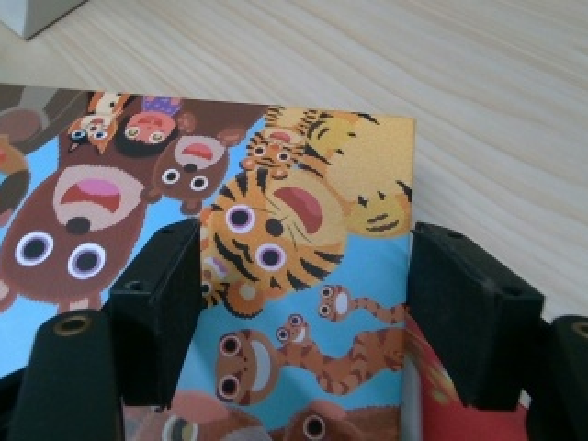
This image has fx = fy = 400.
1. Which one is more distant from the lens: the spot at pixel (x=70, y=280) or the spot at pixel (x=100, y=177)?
Of the spot at pixel (x=70, y=280) and the spot at pixel (x=100, y=177), the more remote from the camera is the spot at pixel (x=100, y=177).
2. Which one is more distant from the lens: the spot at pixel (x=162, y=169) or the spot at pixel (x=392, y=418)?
Of the spot at pixel (x=162, y=169) and the spot at pixel (x=392, y=418), the more remote from the camera is the spot at pixel (x=162, y=169).
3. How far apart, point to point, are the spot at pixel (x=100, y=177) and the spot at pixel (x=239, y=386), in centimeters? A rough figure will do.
A straight line from the spot at pixel (x=100, y=177) to the spot at pixel (x=239, y=386) would be 7cm long.
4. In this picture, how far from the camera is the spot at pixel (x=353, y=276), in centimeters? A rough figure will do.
From the viewpoint of this photo, the spot at pixel (x=353, y=276) is 10cm away.
